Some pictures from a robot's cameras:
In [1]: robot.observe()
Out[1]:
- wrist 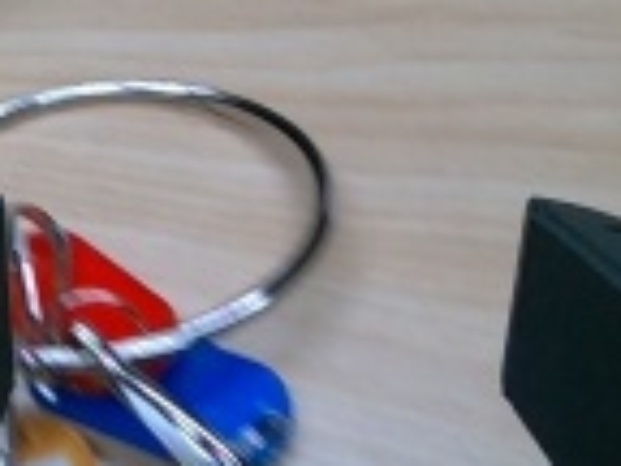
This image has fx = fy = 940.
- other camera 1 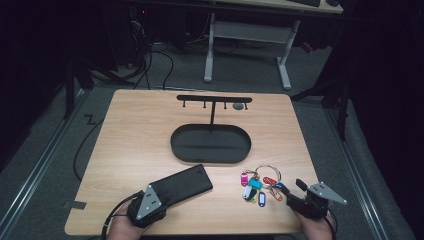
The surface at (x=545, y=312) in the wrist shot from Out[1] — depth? Around 9.9 centimeters
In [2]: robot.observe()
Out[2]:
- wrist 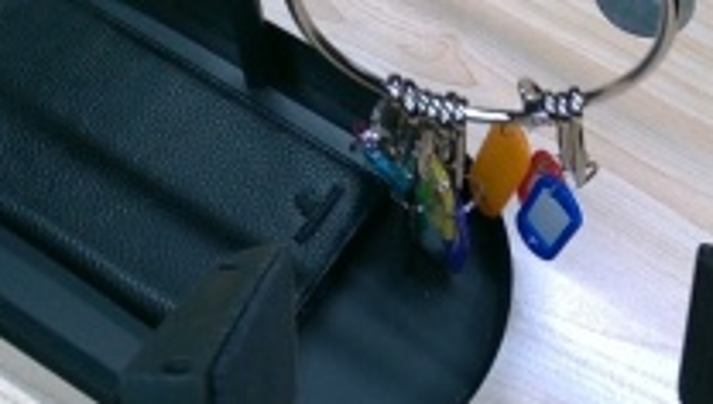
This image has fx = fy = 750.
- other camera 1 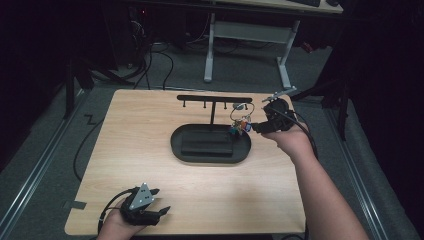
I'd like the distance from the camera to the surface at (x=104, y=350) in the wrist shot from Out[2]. Around 28.7 centimeters
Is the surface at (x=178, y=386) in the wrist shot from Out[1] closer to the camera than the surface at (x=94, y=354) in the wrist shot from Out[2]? Yes
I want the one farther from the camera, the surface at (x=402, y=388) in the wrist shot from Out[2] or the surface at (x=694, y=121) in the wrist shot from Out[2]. The surface at (x=694, y=121) in the wrist shot from Out[2]
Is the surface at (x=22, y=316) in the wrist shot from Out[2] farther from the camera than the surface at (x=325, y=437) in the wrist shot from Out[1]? Yes
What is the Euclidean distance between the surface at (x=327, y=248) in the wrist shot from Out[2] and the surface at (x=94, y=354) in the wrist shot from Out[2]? Around 9.6 centimeters
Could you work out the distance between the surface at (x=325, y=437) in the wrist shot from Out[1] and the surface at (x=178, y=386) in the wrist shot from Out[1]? Around 2.5 centimeters
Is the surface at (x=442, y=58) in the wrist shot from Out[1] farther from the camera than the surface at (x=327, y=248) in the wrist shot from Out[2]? No
